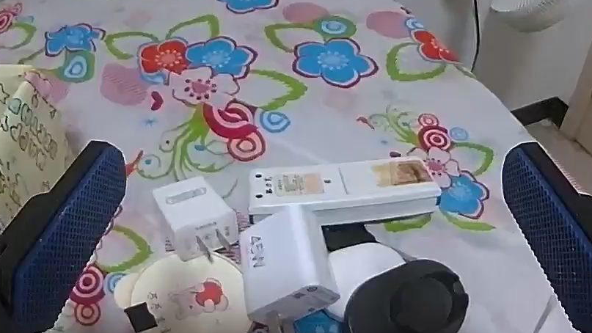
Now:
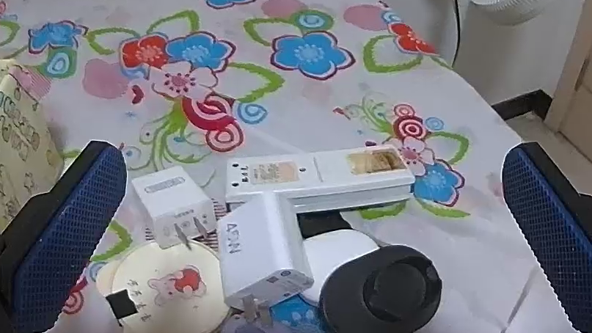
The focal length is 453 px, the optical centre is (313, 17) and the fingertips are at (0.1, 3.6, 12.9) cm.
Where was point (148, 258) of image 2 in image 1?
[168, 271]
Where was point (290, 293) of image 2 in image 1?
[314, 308]
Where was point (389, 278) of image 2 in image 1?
[415, 293]
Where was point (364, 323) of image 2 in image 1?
out of view
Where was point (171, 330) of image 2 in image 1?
out of view
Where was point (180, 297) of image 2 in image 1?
[201, 311]
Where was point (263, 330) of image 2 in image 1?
out of view
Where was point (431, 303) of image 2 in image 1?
[456, 318]
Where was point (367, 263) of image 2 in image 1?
[393, 277]
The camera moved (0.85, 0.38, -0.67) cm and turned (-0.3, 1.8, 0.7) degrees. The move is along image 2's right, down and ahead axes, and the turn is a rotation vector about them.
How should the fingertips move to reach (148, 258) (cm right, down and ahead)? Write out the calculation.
Same point in image 1: (168, 271)
Lens distortion: too large to triangulate
Estimated depth ≈ 22.9 cm
Right of the camera ≈ -9.8 cm
Down from the camera ≈ 14.4 cm
From the fingertips = (right, down, depth) − fingertips = (-9.8, 14.4, 22.9) − (0.1, 3.6, 12.9) = (-9.9, 10.8, 10.0) cm
Is that point where the fingertips would close? no
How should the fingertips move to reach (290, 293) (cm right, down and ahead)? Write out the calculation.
Same point in image 1: (314, 308)
Lens distortion: too large to triangulate
Estimated depth ≈ 20.8 cm
Right of the camera ≈ -1.3 cm
Down from the camera ≈ 14.6 cm
From the fingertips = (right, down, depth) − fingertips = (-1.3, 14.6, 20.8) − (0.1, 3.6, 12.9) = (-1.4, 11.0, 7.9) cm
Is that point where the fingertips would close? no
